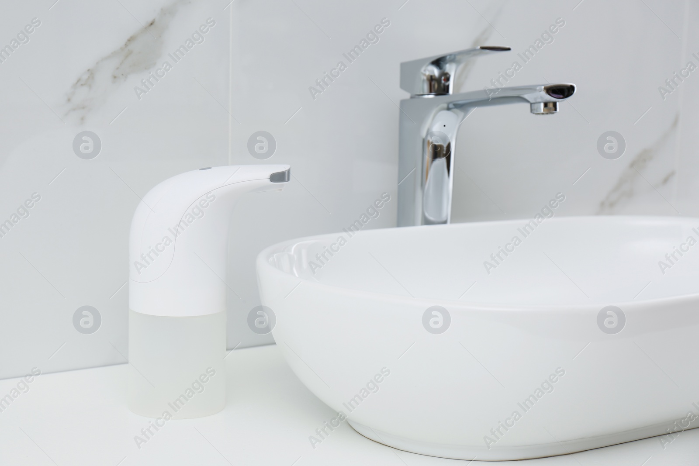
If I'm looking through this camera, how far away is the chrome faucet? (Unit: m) 0.767
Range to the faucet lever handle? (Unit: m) 0.761
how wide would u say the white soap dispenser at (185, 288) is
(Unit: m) 0.066
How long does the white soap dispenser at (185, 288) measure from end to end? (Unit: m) 0.174
